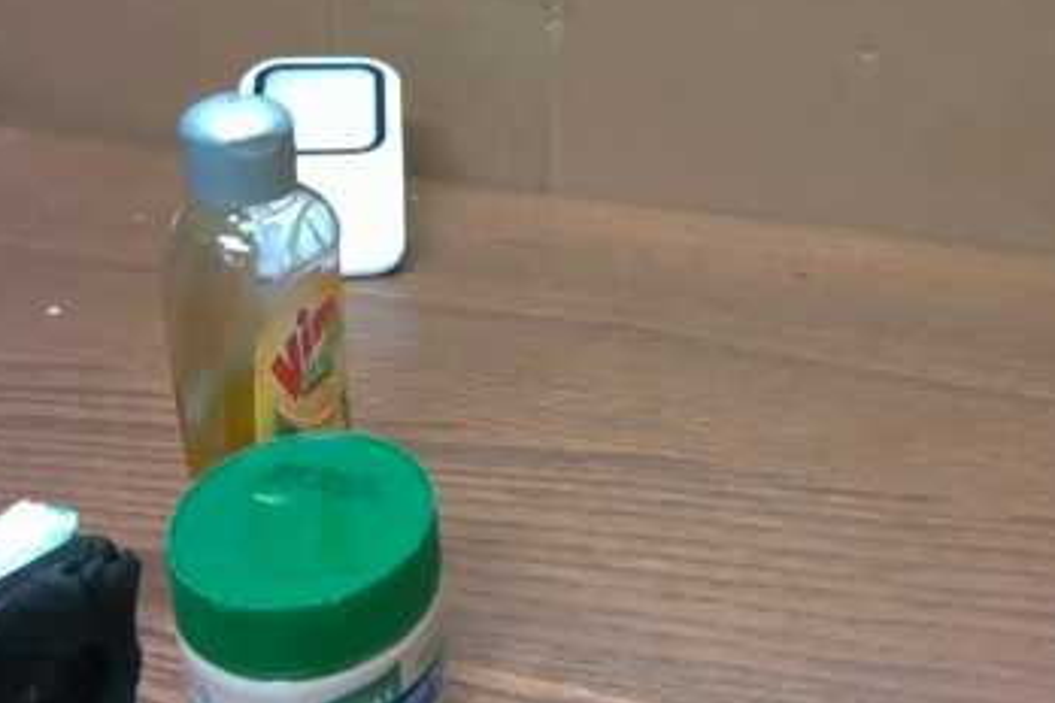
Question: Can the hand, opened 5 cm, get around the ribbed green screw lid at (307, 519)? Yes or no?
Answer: No

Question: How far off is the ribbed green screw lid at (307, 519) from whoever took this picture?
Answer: I'd say 9.7 in.

